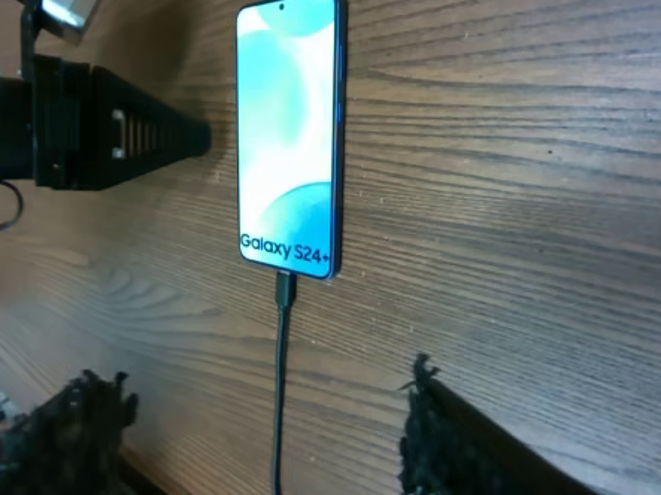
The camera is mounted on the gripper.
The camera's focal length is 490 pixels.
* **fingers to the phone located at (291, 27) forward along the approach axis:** 21.5 centimeters.
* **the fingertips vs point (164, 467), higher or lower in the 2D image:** Higher.
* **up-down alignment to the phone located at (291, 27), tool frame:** Up 5.9 centimeters.
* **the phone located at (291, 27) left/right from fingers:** Right 1.1 centimeters.
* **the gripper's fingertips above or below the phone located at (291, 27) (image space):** Below.
